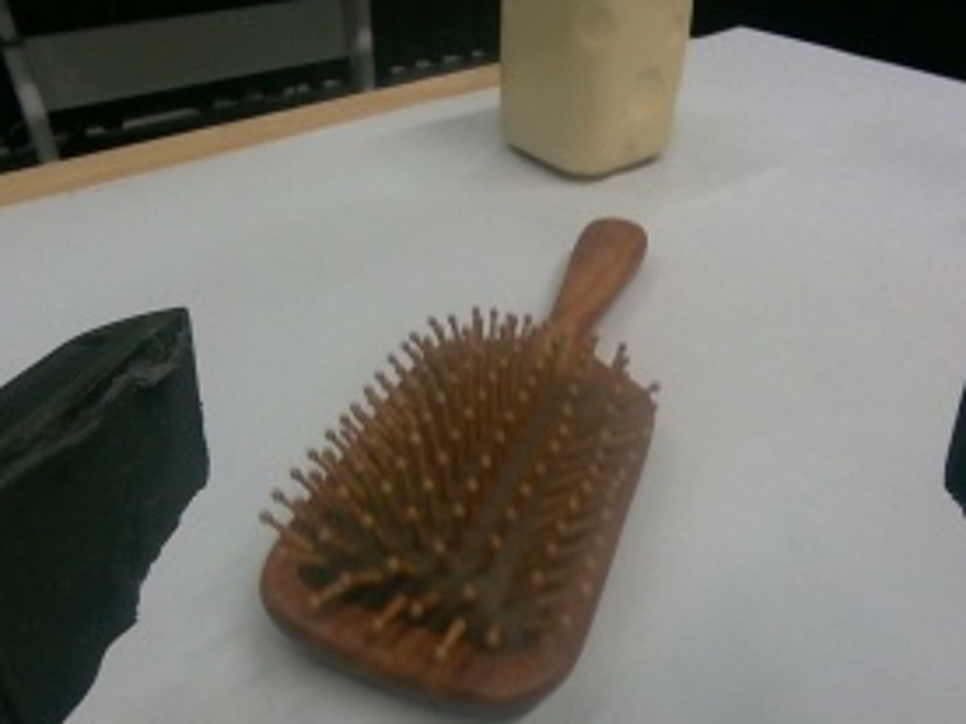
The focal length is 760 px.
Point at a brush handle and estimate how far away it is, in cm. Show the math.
Pixel: (610, 250)
Endpoints: (571, 263), (621, 288)
Span in pixels = sqrt((621 - 571)**2 + (288 - 263)**2) = 56 px
Physical span ~ 2.3 cm
Depth = focal length * physical span / span in pixels = 760 * 2.3 / 56 = 31.2 cm
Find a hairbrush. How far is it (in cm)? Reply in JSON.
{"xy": [439, 561], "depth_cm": 17.8}
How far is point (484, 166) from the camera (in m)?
0.441
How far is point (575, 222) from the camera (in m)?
0.386
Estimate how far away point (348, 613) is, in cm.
17.9
